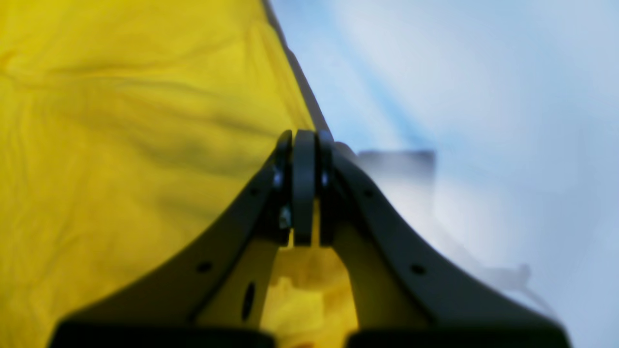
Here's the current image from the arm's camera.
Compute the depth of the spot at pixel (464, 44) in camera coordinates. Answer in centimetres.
Around 14.5 cm.
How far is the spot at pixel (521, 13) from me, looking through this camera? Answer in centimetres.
Around 13.8 cm.
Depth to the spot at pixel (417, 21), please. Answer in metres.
That's 0.147 m.
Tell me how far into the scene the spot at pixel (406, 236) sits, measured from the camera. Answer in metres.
Looks like 0.067 m.
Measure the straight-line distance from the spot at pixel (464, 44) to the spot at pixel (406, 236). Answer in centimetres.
I get 13.2 cm.
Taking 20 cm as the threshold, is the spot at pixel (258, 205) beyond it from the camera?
No.
